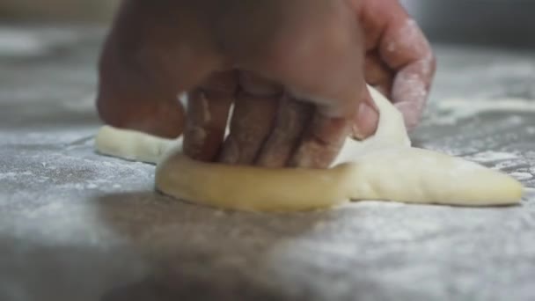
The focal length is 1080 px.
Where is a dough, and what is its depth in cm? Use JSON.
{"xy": [321, 187], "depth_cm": 62.5}
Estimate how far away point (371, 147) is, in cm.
68.4
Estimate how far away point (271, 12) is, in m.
0.550
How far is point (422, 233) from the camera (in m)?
0.594
